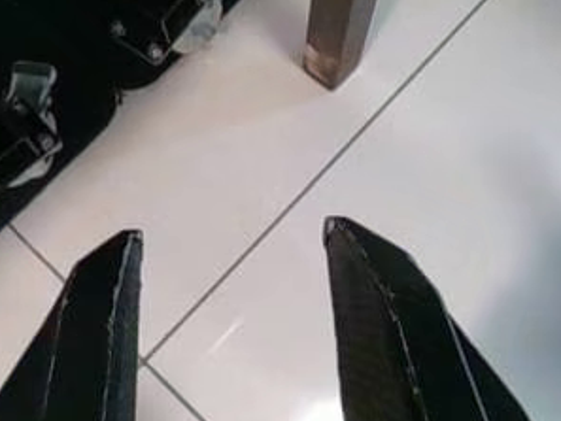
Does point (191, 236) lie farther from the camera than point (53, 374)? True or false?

true

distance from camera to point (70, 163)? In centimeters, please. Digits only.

73.6

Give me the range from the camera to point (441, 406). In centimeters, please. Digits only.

7.8

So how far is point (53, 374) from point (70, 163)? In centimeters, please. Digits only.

68.6

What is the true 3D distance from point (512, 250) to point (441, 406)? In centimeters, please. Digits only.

68.1

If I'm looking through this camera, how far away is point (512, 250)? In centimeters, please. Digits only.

73.2

